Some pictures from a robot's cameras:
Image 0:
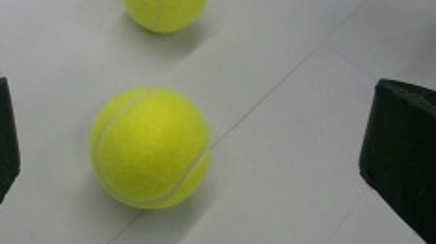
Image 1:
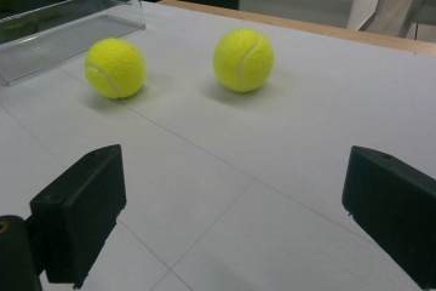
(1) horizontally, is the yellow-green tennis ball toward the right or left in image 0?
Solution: left
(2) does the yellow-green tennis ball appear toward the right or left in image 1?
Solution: left
